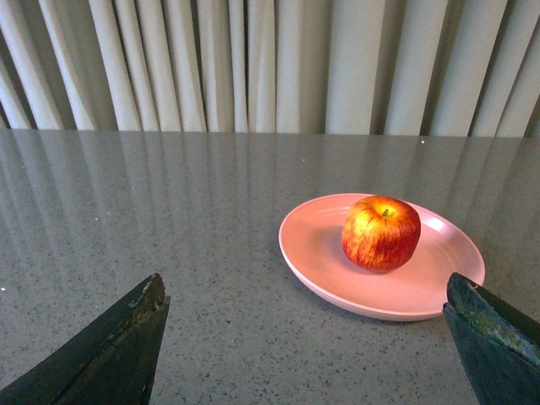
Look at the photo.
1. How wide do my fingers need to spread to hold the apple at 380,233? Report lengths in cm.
6.6 cm
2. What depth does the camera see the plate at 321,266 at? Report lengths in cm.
33.8 cm
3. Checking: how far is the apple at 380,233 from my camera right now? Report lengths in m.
0.292 m
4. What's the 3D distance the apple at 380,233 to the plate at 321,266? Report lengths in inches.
2.9 in
